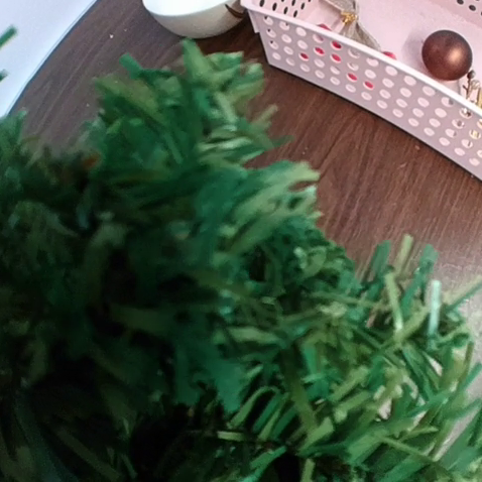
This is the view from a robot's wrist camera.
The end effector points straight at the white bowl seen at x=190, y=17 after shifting 58 mm to the left and 174 mm up.
